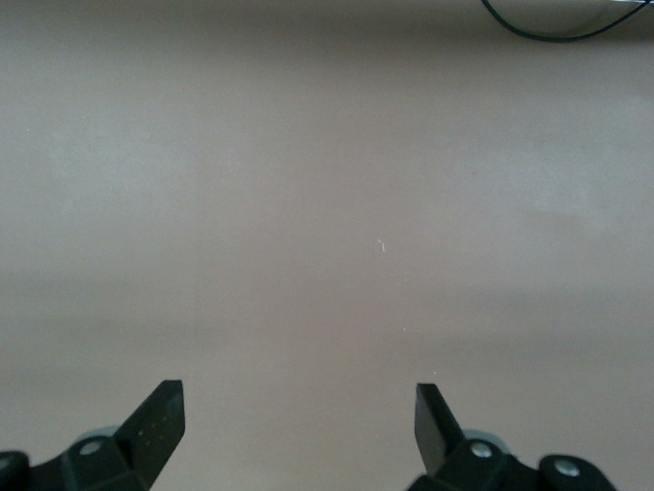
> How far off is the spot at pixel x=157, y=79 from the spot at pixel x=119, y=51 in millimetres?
63 millimetres
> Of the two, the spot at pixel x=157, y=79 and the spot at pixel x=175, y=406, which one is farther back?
the spot at pixel x=157, y=79
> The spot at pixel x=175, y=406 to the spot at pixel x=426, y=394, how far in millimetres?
90 millimetres
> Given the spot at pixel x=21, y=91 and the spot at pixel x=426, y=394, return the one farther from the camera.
the spot at pixel x=21, y=91
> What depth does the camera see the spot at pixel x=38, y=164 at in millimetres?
543 millimetres
